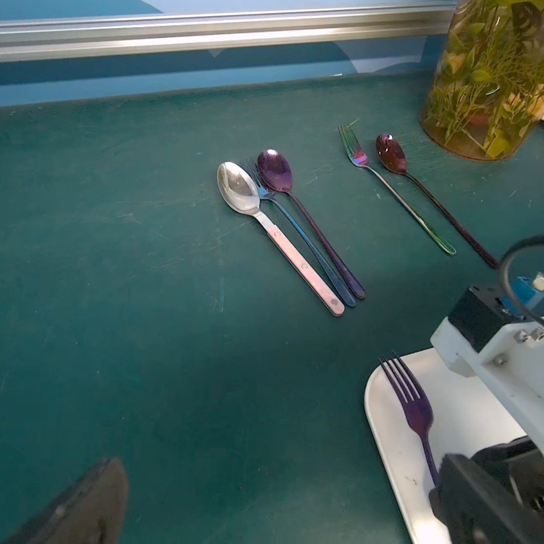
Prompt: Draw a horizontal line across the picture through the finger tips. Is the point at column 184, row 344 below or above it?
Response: above

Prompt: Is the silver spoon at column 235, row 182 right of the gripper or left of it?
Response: left

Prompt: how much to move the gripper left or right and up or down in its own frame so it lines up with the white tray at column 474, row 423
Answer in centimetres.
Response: right: 15.3 cm, down: 13.0 cm

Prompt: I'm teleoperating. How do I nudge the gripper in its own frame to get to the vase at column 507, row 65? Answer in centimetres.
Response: right: 24.2 cm, up: 11.6 cm, forward: 34.6 cm

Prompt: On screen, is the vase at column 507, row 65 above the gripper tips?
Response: yes

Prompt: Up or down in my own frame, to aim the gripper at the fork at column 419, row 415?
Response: down

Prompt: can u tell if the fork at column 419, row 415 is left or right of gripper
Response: right

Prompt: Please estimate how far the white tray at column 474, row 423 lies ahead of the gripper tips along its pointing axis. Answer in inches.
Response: roughly 4.7 in

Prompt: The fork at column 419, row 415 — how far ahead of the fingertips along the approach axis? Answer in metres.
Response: roughly 0.119 m

